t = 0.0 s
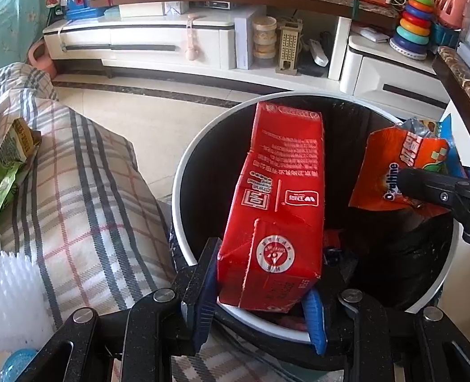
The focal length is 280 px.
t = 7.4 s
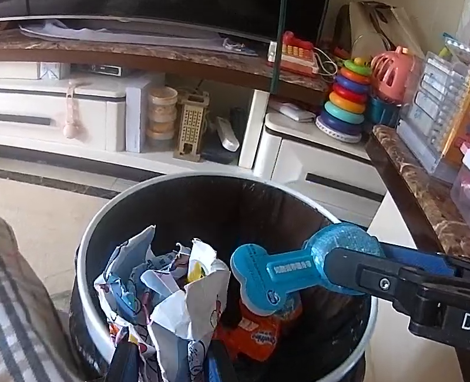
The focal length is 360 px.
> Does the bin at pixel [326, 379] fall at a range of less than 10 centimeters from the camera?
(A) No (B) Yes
A
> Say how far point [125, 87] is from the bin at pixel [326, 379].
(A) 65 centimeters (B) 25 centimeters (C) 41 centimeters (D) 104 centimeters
D
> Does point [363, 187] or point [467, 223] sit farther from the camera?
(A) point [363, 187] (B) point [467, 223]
A
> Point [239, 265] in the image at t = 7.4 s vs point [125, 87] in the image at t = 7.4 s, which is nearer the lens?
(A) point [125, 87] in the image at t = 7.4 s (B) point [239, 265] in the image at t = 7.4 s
B
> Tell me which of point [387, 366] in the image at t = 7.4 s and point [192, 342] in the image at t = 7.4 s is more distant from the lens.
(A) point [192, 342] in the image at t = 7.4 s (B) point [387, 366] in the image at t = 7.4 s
B
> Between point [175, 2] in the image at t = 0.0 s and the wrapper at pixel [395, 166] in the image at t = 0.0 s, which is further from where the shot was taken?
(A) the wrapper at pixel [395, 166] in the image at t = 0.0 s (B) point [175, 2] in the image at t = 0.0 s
B
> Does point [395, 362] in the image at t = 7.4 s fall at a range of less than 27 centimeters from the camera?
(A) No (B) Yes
A
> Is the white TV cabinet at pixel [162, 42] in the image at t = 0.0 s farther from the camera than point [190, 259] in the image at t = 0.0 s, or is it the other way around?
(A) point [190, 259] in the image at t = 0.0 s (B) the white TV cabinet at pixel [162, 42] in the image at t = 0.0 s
B
